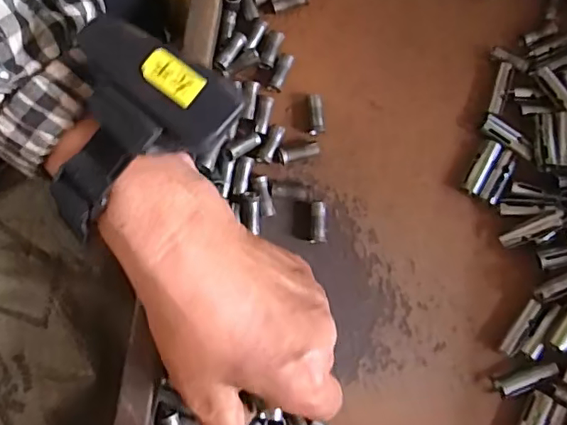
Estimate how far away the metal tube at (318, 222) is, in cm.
34.3
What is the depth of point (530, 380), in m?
0.33
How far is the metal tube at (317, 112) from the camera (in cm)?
35.8
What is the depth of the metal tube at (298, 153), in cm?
35.3
